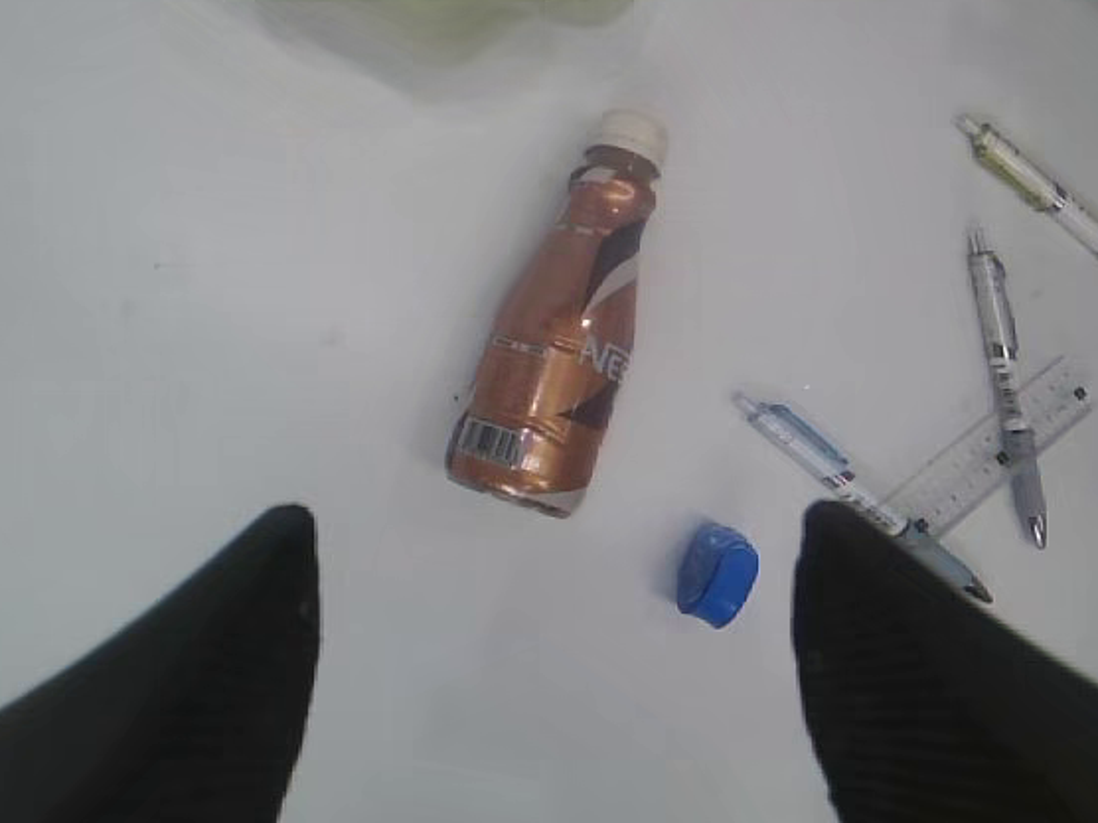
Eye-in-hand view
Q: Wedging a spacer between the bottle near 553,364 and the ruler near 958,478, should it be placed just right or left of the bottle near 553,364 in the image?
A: right
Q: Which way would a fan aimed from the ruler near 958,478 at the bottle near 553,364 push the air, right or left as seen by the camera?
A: left
